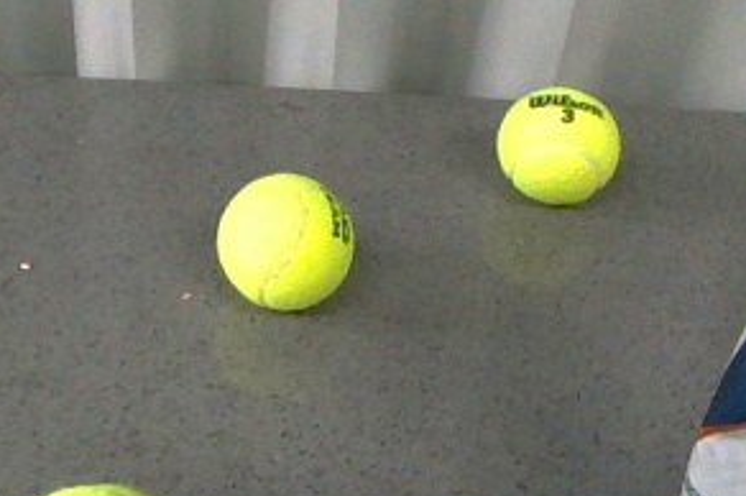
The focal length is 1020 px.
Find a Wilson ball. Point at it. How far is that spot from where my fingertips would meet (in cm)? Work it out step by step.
Where the fingertips would meet: at (326, 350), depth ≈ 10.2 cm
Wilson ball: at (558, 131), depth ≈ 57.5 cm
Ahead = object depth - fingertip depth = 57.5 - 10.2 = 47.3 cm
Right of the fingertips ≈ 17.2 cm
Down from the fingertips ≈ -2.3 cm
Straight-line distance = sqrt(ahead^2 + right^2 + down^2) = sqrt(47.3^2 + 17.2^2 + (-2.3)^2) = 50.4 cm
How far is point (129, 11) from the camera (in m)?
0.675
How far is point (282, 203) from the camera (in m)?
0.482
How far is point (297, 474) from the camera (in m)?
0.424
